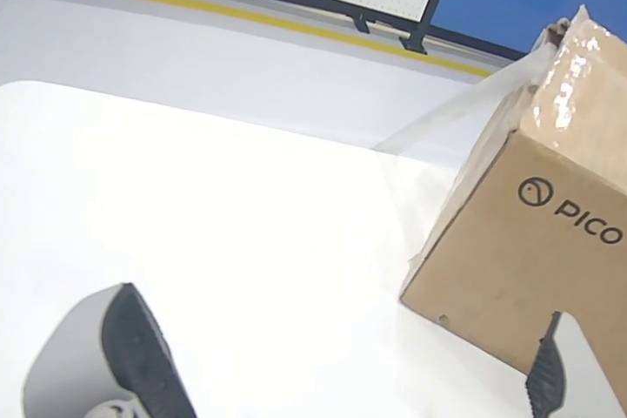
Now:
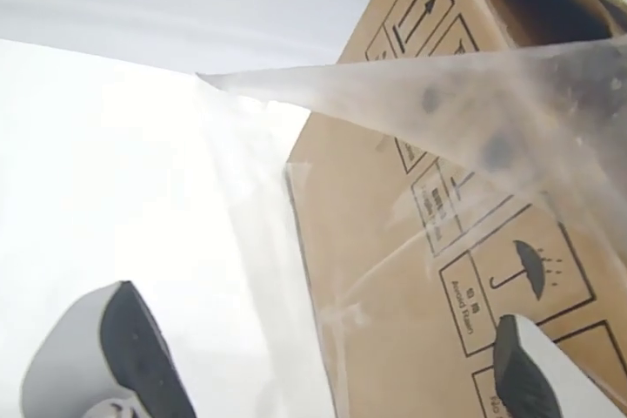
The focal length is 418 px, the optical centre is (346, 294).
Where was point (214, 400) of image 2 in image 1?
[354, 319]
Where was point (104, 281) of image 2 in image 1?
[297, 248]
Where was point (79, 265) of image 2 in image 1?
[285, 238]
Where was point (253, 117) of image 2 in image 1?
[386, 170]
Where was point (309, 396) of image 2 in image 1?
[414, 331]
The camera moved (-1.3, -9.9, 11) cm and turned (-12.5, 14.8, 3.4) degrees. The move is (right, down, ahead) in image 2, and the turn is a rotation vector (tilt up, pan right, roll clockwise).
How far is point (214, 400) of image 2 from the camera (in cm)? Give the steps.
Match in image 1: (354, 319)
Lens distortion: small
Without the rotation = (354, 319) rotated by (12.5, -14.8, -3.4) degrees = (242, 229)
Shift in y = 229 - 400 = -171 px
Pixels from centre = 229 - 294 = -65 px
Depth = (focal length * move down - pixels from centre * move ahead) / shift = (418 * (-9.9) - (-65) * 11) / (-171) = (-4138.2 - (-715)) / (-171) = -3423.2 / (-171) = 20.0 cm
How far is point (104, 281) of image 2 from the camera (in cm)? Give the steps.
Match in image 1: (297, 248)
Lens distortion: small
Without the rotation = (297, 248) rotated by (12.5, -14.8, -3.4) degrees = (169, 151)
Shift in y = 151 - 281 = -130 px
Pixels from centre = 151 - 294 = -143 px
Depth = (focal length * move down - pixels from centre * move ahead) / shift = (418 * (-9.9) - (-143) * 11) / (-130) = (-4138.2 - (-1573)) / (-130) = -2565.2 / (-130) = 19.7 cm
